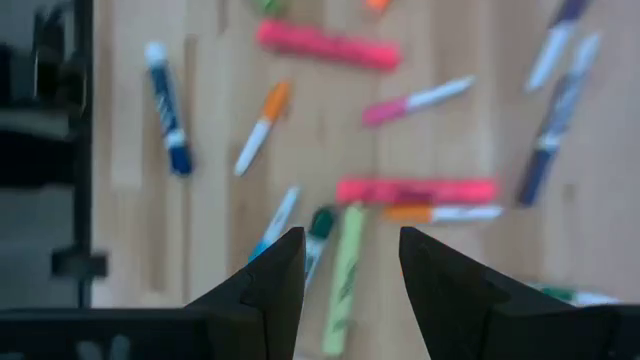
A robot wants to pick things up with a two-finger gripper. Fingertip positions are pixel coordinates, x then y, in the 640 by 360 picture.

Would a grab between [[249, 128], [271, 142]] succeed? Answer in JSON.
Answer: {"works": true}

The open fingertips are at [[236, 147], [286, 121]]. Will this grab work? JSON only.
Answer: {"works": false, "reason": "slips"}

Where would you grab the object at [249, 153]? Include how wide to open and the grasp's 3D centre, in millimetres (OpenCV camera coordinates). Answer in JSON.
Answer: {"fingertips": [[248, 120], [282, 136]], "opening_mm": 34, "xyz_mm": [-48, -46, 283]}

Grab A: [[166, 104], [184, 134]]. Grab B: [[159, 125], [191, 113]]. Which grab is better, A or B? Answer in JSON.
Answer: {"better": "B", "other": "too_narrow"}

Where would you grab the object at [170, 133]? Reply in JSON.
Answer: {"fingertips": [[156, 117], [190, 106]]}

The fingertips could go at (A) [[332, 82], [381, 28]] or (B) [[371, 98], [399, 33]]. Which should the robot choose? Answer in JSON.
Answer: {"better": "A", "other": "off_balance"}

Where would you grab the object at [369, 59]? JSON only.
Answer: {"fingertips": [[324, 71], [334, 28]]}

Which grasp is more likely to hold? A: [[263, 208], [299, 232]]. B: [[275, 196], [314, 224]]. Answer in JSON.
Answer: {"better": "A", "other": "blocked"}

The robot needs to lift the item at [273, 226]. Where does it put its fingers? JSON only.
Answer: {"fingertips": [[266, 208], [298, 227]]}

